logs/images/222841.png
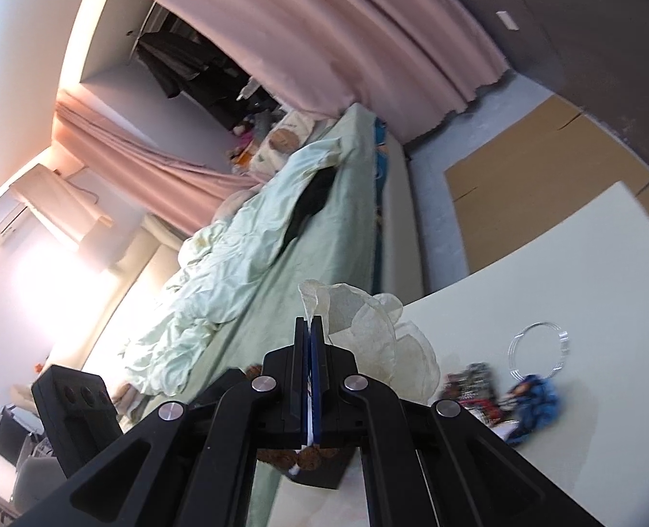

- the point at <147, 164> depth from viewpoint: 1935 mm
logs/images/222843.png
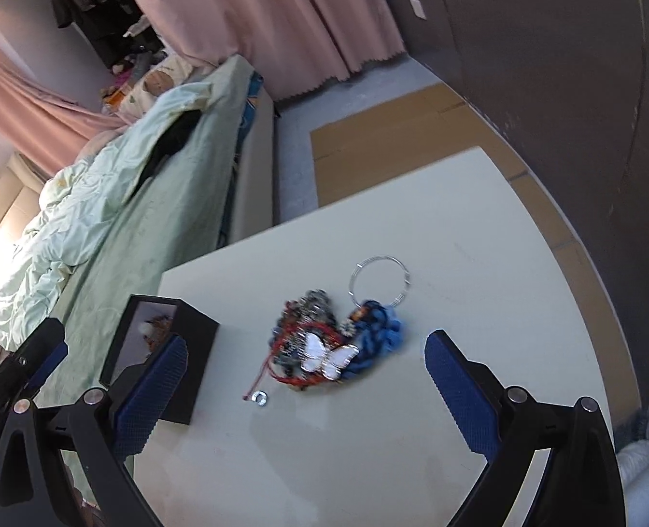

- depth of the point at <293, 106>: 1576 mm
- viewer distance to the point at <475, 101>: 896 mm
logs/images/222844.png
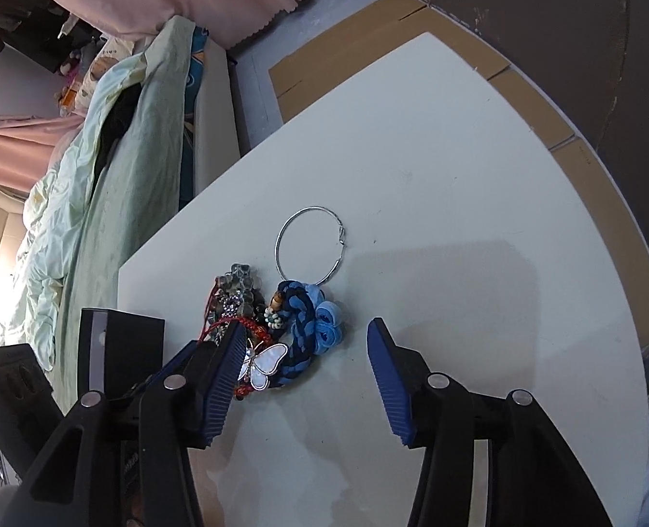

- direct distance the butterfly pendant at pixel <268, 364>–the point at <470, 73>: 213 mm
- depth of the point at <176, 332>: 240 mm
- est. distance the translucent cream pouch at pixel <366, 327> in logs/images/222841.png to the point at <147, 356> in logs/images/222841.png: 1417 mm
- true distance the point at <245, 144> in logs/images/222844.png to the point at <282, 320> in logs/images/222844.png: 965 mm
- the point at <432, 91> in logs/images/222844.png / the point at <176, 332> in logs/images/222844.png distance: 277 mm
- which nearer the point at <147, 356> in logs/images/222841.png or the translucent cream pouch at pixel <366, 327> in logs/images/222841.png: the translucent cream pouch at pixel <366, 327> in logs/images/222841.png
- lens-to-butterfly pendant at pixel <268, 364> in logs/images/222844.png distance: 158 mm
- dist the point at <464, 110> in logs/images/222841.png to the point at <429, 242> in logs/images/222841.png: 835 mm
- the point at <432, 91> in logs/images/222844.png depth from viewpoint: 154 mm
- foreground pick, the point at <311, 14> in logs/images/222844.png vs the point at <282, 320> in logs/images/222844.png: the point at <282, 320> in logs/images/222844.png
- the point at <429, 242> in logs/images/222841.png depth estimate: 1101 mm
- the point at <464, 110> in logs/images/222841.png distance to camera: 1313 mm
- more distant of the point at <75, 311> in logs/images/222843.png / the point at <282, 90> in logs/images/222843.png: the point at <282, 90> in logs/images/222843.png
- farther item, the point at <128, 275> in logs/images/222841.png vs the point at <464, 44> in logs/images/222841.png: the point at <128, 275> in logs/images/222841.png
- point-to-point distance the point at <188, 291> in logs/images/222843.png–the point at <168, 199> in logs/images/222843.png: 306 mm
